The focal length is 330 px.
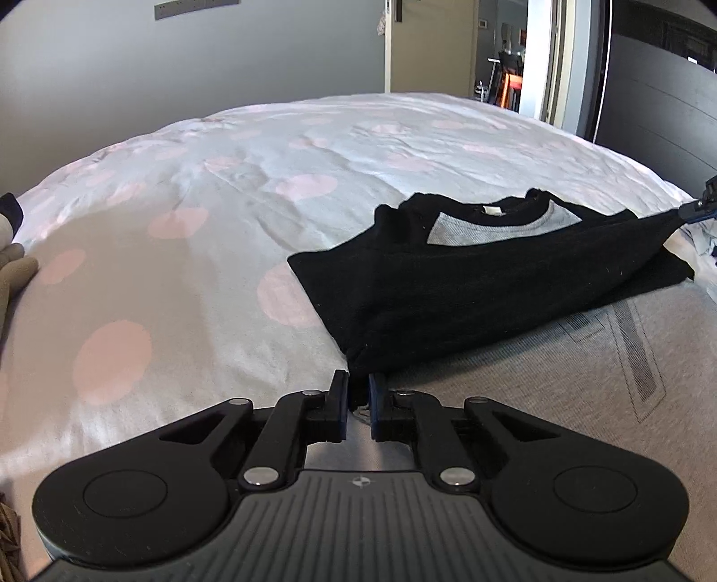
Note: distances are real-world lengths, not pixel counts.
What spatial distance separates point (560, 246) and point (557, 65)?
3.224 m

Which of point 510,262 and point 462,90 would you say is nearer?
point 510,262

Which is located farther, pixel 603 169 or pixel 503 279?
pixel 603 169

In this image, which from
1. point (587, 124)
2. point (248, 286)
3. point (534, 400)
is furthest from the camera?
point (587, 124)

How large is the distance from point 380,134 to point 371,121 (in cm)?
11.6

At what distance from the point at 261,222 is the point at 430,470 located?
0.289 metres

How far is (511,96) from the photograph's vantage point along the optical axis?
2.784 metres

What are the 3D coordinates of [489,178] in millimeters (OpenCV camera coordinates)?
(170, -159, 399)

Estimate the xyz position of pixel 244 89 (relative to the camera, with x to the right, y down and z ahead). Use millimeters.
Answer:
(-590, -1064, 1383)

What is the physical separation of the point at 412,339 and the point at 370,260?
0.064 m

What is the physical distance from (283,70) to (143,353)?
5.740 feet

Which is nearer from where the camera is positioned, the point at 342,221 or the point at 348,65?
the point at 342,221

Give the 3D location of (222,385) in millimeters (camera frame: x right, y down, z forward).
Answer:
(-78, 49, 175)

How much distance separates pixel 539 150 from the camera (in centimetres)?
53.4

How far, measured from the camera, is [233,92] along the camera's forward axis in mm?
1363

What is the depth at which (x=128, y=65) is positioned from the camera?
1.001 metres

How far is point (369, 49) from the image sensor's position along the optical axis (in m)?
1.497

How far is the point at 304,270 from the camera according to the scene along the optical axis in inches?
9.16

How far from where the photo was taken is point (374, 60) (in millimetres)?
1545

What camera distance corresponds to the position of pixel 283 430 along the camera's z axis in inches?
3.13

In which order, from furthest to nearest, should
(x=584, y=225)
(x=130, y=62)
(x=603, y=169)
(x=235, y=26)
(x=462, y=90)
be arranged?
1. (x=462, y=90)
2. (x=235, y=26)
3. (x=130, y=62)
4. (x=603, y=169)
5. (x=584, y=225)

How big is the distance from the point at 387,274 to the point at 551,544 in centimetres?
18.0

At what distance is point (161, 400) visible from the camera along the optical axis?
16.3cm
